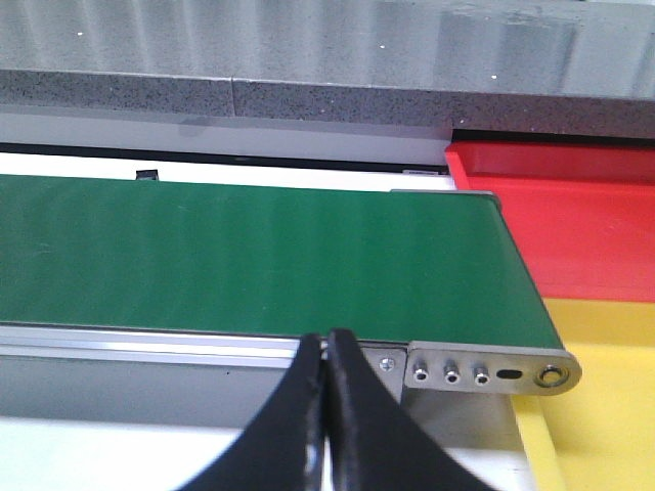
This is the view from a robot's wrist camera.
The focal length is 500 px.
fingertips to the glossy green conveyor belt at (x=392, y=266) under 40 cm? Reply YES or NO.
YES.
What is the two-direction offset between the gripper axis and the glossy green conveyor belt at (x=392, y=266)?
Move the gripper 3.5 cm right and 4.9 cm down.
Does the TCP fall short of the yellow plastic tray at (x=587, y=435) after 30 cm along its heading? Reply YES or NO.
NO.
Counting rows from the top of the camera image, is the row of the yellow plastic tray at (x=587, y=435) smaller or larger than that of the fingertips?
The row number is larger for the yellow plastic tray at (x=587, y=435).
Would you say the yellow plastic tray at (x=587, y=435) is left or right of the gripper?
I'd say right.
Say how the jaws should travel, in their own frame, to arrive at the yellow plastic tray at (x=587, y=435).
Using the gripper's own axes, the move from the fingertips to the yellow plastic tray at (x=587, y=435) is 14.0 cm right, 13.0 cm down and 12.5 cm forward.
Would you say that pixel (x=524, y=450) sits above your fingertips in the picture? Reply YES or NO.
NO.
